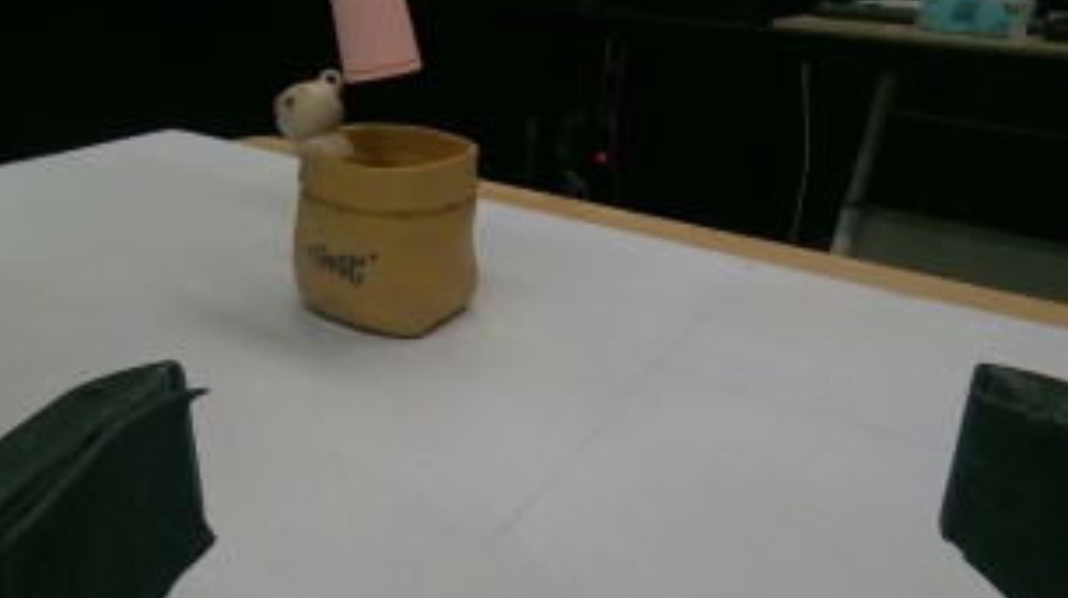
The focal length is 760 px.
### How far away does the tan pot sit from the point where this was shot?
12.3in

